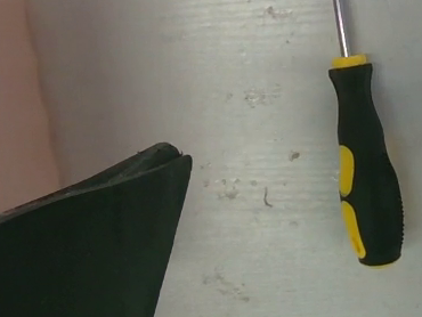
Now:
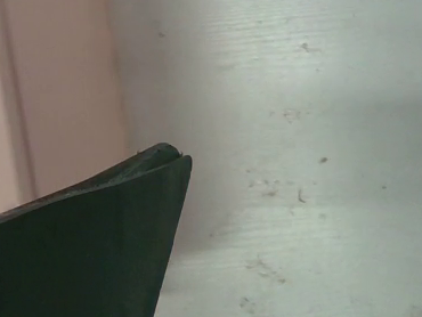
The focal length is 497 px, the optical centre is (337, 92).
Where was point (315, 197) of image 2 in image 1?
[284, 201]
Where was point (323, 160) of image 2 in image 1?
[294, 155]
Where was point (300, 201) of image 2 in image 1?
[266, 205]
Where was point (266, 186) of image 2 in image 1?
[224, 186]
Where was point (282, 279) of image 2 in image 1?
[245, 298]
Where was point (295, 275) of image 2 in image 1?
[262, 293]
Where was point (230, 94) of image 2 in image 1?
[177, 70]
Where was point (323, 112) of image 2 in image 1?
[294, 95]
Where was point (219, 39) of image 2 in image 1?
[161, 0]
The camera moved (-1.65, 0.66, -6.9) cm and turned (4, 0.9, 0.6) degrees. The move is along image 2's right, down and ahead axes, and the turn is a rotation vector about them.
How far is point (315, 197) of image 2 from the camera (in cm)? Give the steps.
In image 1: (284, 201)
Lens distortion: small
With the camera's turn undone = (284, 201) rotated by (-4, -0.9, -0.6) degrees = (276, 239)
Shift in y = 239 - 197 = 42 px
Pixels from centre = 239 - 92 = 147 px
Depth = (focal length · move down - pixels from centre · move ahead) / shift = (497 · 0.66 - 147 · (-6.9)) / 42 = (328.02 - (-1014.3)) / 42 = 1342.32 / 42 = 32.0 cm
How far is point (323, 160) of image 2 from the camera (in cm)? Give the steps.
In image 1: (294, 155)
Lens distortion: small
With the camera's turn undone = (294, 155) rotated by (-4, -0.9, -0.6) degrees = (286, 191)
Shift in x = 286 - 323 = -37 px
Pixels from centre = 286 - 337 = -51 px
Depth = (focal length · move right - pixels from centre · move ahead) / shift = (497 · (-1.65) - (-51) · (-6.9)) / (-37) = (-820.05 - 351.9) / (-37) = -1171.95 / (-37) = 31.7 cm
